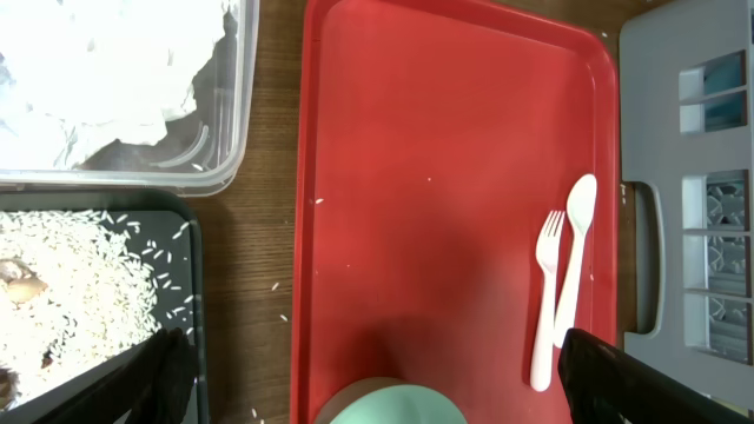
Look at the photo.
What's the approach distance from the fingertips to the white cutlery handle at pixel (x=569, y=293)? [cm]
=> Projected onto the approach axis, the distance from the fingertips to the white cutlery handle at pixel (x=569, y=293) comes to 20.4 cm.
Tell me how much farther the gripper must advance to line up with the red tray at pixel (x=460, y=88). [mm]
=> The forward offset of the red tray at pixel (x=460, y=88) from the gripper's fingertips along the tool axis is 258 mm.
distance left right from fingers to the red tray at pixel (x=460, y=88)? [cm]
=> Lining my fingers up with the red tray at pixel (x=460, y=88) takes a sideways move of 6.8 cm to the right.
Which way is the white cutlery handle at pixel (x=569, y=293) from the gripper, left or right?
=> Measured against the claw, the white cutlery handle at pixel (x=569, y=293) lies right.
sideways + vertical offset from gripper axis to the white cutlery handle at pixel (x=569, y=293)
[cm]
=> Aligning the claw with the white cutlery handle at pixel (x=569, y=293) in the end effector's frame takes 17.2 cm to the right and 14.2 cm down.
